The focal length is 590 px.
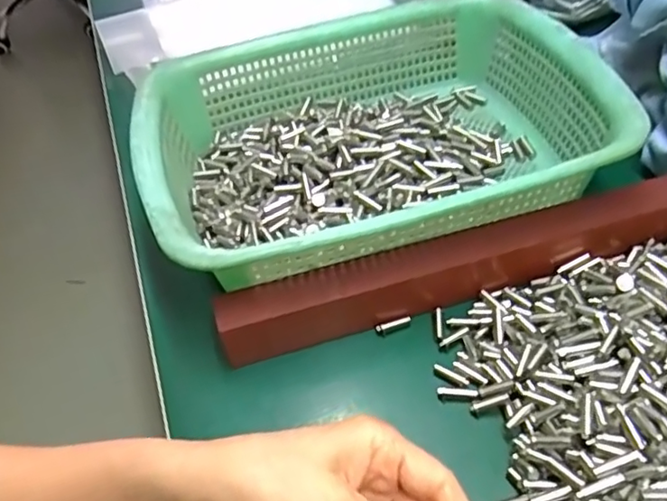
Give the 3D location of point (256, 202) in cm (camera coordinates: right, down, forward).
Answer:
(-5.2, -3.2, 40.1)

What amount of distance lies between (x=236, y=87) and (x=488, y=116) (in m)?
0.200

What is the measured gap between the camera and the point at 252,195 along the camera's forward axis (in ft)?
1.321

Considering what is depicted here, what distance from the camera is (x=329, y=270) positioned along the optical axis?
0.344 meters

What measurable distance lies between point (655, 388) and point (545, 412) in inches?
2.04

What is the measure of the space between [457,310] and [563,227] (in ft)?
0.268

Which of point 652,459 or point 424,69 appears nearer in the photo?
point 652,459

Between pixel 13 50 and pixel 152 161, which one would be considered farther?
pixel 13 50

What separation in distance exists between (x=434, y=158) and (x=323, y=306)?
5.45 inches

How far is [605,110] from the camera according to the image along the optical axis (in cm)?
36.5

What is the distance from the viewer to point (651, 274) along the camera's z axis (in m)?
0.330

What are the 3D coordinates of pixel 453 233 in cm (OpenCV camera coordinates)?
(7.2, -1.0, 35.4)

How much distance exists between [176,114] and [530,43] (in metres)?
0.265

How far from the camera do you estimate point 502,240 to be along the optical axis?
0.348 m

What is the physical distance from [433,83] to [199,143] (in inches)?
7.90

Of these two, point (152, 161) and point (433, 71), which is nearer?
point (152, 161)

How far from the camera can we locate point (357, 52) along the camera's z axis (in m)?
0.473

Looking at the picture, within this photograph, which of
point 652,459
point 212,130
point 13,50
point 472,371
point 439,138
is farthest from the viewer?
point 13,50

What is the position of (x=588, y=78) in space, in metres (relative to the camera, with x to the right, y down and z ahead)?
(0.163, -0.110, 0.377)

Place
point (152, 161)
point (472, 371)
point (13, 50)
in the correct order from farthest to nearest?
point (13, 50)
point (152, 161)
point (472, 371)

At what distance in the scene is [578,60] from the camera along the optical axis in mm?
389

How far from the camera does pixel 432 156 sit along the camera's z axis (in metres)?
0.398

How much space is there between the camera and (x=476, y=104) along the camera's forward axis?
0.479 metres
